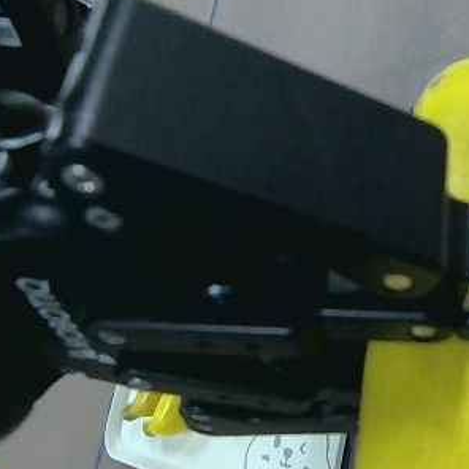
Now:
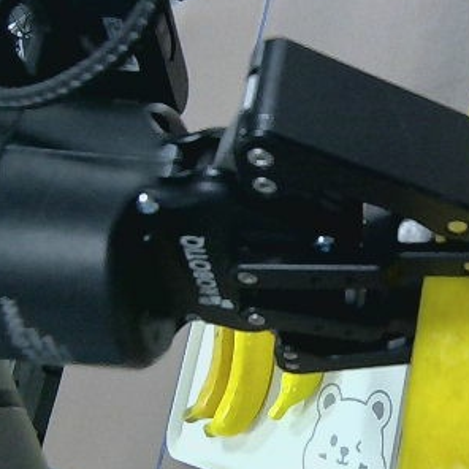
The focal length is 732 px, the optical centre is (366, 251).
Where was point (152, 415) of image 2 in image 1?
[91, 412]
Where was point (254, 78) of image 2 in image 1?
moved
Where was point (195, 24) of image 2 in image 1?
hidden
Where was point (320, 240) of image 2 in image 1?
moved
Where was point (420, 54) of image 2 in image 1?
[376, 37]
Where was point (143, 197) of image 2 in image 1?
moved
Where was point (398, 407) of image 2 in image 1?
hidden
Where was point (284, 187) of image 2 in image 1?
moved
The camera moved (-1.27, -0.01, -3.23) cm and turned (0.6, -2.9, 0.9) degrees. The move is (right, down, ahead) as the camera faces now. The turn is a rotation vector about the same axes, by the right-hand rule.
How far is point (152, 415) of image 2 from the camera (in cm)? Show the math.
In image 1: (91, 412)
Lens distortion: small
With the camera's turn undone = (91, 412) rotated by (-0.6, 2.9, -0.9) degrees = (134, 421)
Disparity in x = 134 - 152 = -18 px
Pixels from centre = 134 - 366 = -232 px
Depth = (focal length * move right - pixels from centre * move ahead) / disparity = (732 * (-1.27) - (-232) * (-3.23)) / (-18) = (-929.64 - 749.36) / (-18) = -1679 / (-18) = 93.3 cm
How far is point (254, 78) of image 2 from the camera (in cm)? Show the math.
In image 1: it moved, so can't triangulate
Depth ~ 16.6 cm
